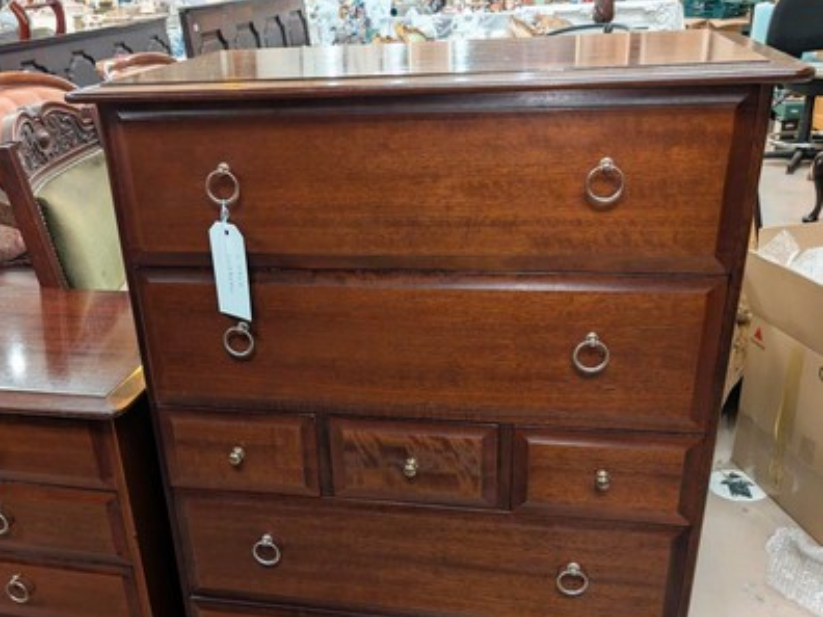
Prompt: how wide would u say the white price tag located at [229, 271] is
Response: approx. 4 centimeters

Prompt: Could you tell me how long the drawer front located at [437, 183] is in the real world?
Response: approx. 72 centimeters

Prompt: How long does the white price tag located at [229, 271] measure from end to end?
Response: approx. 12 centimeters

Prompt: If I drew a straight line from the drawer front located at [437, 183] to the wooden cabinet located at [445, 381], how long would it be?
Response: approx. 26 centimeters

